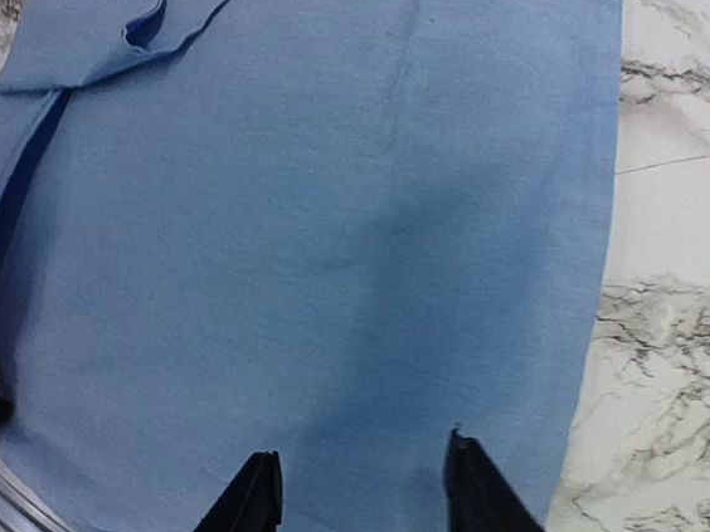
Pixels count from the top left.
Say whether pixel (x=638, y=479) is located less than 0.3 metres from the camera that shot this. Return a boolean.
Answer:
True
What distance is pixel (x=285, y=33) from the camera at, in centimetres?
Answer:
17.2 centimetres.
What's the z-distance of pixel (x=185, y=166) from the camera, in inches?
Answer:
6.9 inches.
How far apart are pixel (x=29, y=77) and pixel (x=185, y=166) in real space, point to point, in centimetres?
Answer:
13.9 centimetres.
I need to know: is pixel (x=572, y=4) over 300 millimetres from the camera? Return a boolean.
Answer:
False
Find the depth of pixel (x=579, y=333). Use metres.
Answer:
0.150 metres.
